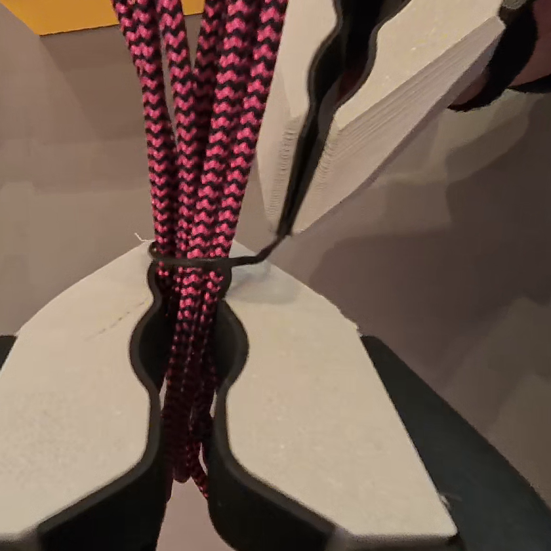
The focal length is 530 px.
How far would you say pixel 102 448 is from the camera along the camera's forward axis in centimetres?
7.0

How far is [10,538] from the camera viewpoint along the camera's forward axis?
0.06 meters

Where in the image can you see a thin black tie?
[192,262]

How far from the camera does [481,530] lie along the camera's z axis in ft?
0.22

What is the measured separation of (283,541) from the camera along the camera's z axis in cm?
6.7

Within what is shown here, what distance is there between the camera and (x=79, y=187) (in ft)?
1.14

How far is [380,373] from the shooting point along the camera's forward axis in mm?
89

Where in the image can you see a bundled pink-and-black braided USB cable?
[203, 40]

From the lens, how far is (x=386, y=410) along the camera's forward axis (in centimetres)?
8.2

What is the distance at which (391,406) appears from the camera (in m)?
0.08
